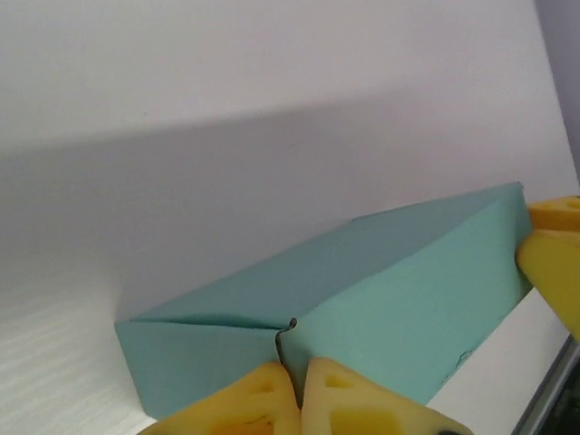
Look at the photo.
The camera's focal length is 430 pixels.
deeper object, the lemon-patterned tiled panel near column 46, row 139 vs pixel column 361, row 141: Not in this picture.
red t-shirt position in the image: Not found.
camera depth of the paper box near column 409, row 296 (inches): 4.7
